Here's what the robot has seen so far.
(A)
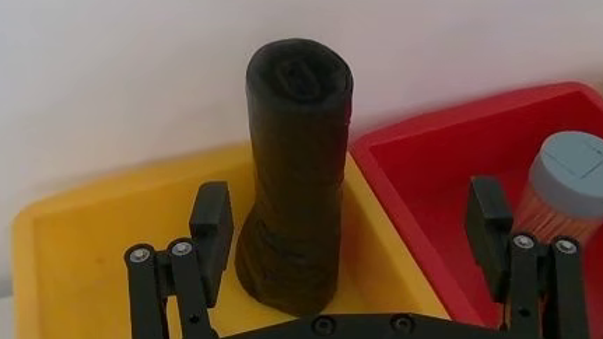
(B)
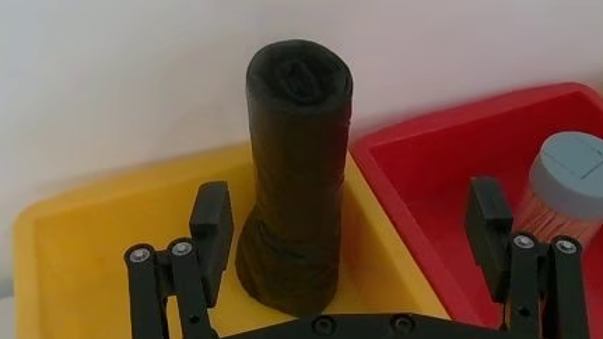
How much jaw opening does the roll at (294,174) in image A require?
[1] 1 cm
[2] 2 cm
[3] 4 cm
[3]
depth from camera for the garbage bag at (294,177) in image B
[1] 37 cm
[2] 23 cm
[2]
